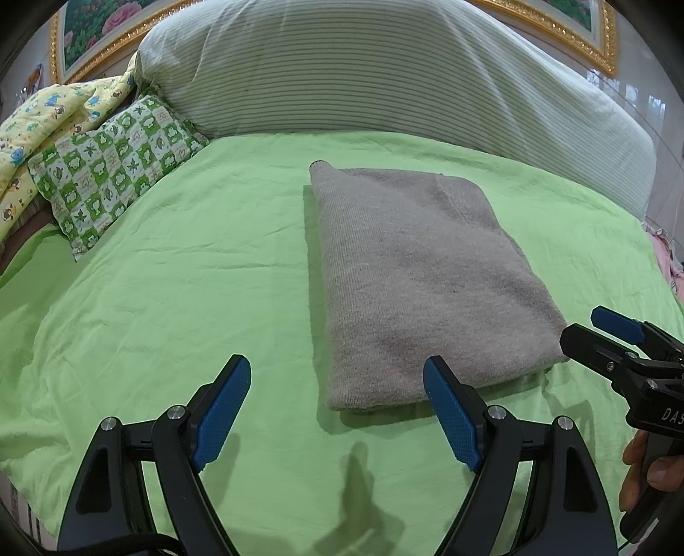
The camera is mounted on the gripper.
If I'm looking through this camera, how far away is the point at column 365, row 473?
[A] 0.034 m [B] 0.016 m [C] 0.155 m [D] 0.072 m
C

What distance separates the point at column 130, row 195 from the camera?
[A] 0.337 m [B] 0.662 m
A

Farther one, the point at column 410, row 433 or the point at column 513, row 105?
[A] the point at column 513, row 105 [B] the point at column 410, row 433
A

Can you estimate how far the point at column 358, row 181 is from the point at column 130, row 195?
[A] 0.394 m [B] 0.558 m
A

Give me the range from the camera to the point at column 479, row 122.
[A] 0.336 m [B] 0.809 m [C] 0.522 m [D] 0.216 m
A

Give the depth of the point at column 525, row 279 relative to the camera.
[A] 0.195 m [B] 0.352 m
A

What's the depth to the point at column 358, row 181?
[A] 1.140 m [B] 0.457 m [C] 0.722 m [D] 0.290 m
D

